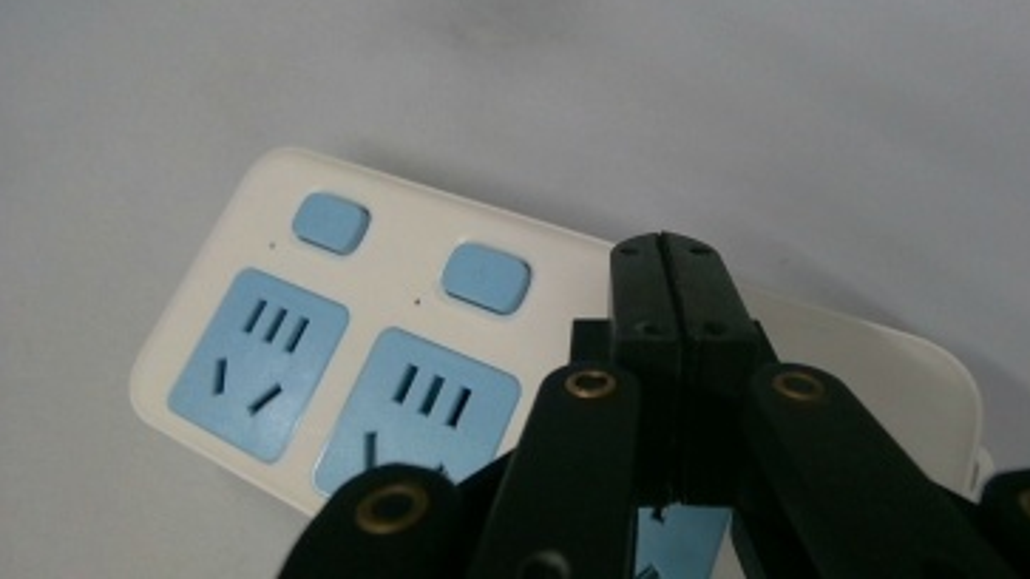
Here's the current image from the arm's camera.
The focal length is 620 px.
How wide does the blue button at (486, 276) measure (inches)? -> 0.5 in
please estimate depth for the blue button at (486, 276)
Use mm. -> 126 mm
